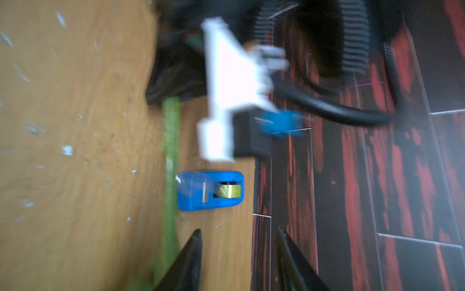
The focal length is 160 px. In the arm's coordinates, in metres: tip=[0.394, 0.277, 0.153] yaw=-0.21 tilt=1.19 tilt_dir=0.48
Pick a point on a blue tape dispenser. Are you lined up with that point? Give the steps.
Blue tape dispenser: at (207, 190)
Spot straight below the gripper: (108, 210)
Gap right in the picture ≈ 0.108 m
Gap up in the picture ≈ 0.012 m
Picture right, in the arm's axes = (cos(yaw), sin(yaw)) = (cos(-0.21), sin(-0.21)) = (0.978, -0.208)
Picture up, in the arm's axes = (-sin(yaw), cos(yaw)) = (0.208, 0.978)
Move = gap right × picture right + gap up × picture up = 0.108 × (0.978, -0.208) + 0.012 × (0.208, 0.978) = (0.108, -0.011) m
Target = tip + move = (0.394, 0.277) + (0.108, -0.011) = (0.502, 0.266) m
Length of the move = √(0.108² + (-0.011)²) = 0.109 m
Lined up (within 0.02 m)? 0.109 ≥ 0.02, so no
